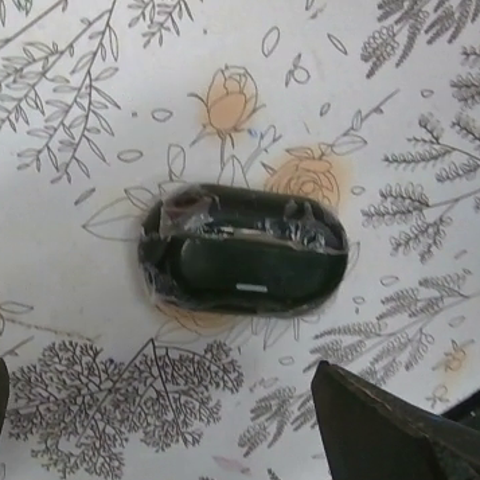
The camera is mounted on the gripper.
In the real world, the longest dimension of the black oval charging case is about 6.4 cm.
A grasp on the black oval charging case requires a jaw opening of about 3.7 cm.
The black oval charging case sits 15.1 cm from the camera.
